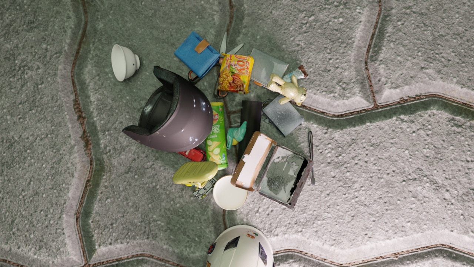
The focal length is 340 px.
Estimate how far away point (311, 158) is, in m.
1.13
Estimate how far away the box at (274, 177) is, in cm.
107.6
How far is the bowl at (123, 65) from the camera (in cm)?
112.1
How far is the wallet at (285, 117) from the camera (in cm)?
112.7
